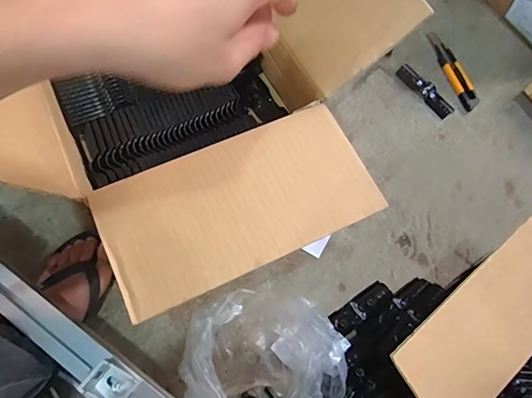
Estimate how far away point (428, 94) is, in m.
0.78
